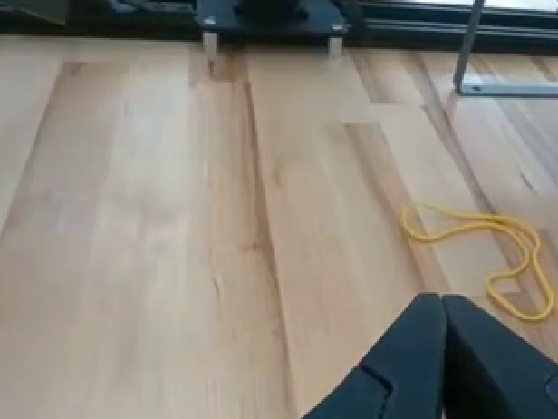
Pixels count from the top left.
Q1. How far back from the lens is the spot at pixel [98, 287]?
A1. Looks like 311 mm.

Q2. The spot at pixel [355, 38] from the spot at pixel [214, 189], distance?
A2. About 245 mm.

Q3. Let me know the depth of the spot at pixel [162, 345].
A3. The spot at pixel [162, 345] sits about 284 mm away.

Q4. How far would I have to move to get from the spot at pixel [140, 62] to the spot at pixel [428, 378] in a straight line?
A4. Best guess: 463 mm.

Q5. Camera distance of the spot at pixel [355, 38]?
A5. About 539 mm.

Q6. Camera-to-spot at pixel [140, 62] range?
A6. Maybe 493 mm.

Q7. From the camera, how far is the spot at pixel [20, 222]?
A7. Looks like 345 mm.

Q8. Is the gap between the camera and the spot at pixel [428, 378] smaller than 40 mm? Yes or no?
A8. no

